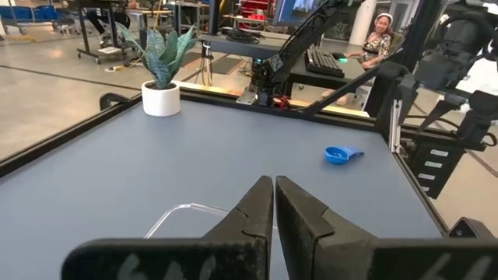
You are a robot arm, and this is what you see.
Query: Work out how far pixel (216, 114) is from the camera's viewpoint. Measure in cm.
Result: 74.6 centimetres
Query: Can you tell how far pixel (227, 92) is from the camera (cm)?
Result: 88.3 centimetres
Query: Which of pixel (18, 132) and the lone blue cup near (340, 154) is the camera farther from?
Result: Pixel (18, 132)
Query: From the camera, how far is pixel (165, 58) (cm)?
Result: 63.7 centimetres
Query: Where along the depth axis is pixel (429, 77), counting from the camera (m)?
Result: 0.392 metres
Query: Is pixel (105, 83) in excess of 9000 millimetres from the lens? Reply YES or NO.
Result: NO
